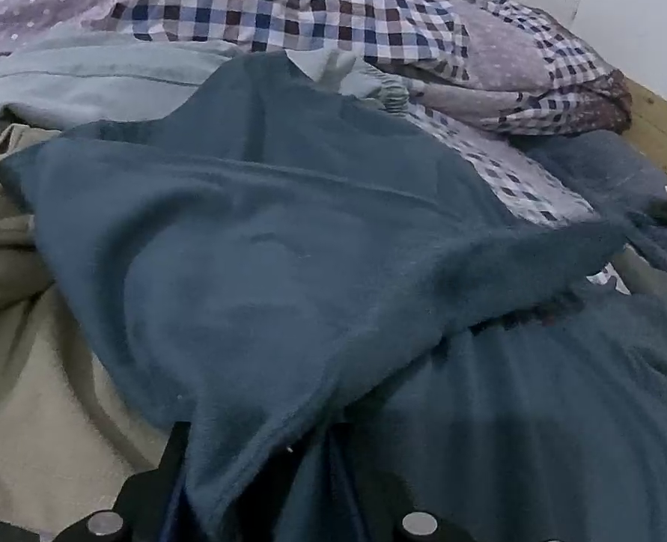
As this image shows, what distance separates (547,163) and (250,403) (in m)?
1.180

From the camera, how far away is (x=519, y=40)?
902 millimetres

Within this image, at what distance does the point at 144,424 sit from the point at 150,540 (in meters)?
0.067

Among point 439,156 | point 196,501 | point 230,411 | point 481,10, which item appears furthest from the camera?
point 481,10

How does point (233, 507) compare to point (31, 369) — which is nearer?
point (233, 507)

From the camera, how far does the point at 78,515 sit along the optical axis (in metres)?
0.095

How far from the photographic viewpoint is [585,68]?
3.136ft

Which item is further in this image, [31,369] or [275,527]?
[31,369]

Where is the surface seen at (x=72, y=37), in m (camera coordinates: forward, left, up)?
(0.323, 0.219, 0.217)

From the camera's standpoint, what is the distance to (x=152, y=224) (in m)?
0.162

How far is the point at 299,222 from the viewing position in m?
0.202

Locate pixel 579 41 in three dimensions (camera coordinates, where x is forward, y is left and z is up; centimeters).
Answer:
(101.1, -69.0, 62.9)

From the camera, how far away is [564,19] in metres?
1.366

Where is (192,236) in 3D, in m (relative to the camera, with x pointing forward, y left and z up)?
(0.168, 0.053, 0.014)

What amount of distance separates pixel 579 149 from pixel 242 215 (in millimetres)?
1143

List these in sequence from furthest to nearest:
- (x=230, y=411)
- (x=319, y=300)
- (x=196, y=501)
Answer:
(x=319, y=300) → (x=230, y=411) → (x=196, y=501)

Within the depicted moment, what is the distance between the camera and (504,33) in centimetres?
88.9

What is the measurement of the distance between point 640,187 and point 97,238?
114.0cm

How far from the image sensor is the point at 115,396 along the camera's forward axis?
0.130 metres

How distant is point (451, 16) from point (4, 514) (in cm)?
98.9

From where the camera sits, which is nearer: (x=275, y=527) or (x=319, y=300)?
(x=275, y=527)

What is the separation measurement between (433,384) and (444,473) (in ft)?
0.120

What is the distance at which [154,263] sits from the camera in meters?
0.148
